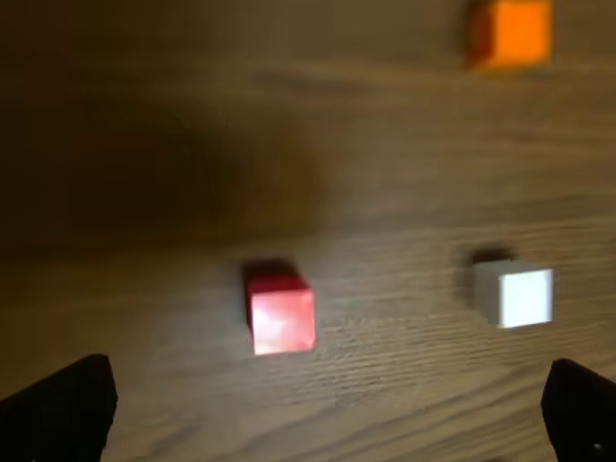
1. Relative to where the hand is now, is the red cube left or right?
Left.
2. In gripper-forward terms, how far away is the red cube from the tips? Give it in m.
0.07 metres.
